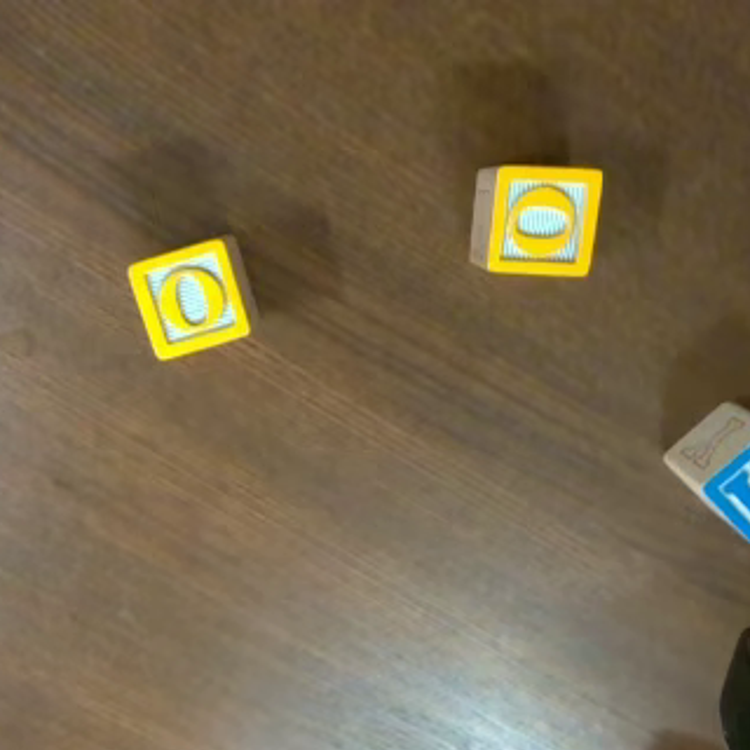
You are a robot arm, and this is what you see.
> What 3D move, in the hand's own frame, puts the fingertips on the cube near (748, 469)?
right by 14.1 cm, then down by 4.6 cm, then forward by 13.7 cm
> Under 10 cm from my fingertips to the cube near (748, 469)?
no
